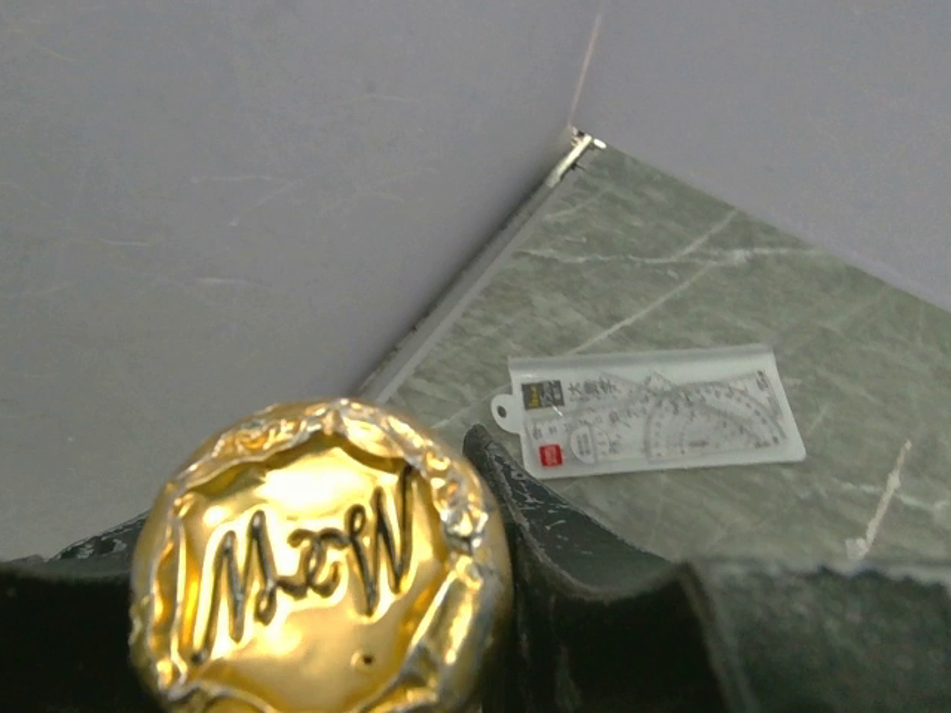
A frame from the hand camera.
Q: What does the packaged protractor measure lengthwise, in cm? Leave out the unit.
A: 18.9
Q: So how far away from us is the packaged protractor in this picture, in cm? Leave out the unit.
A: 40.4
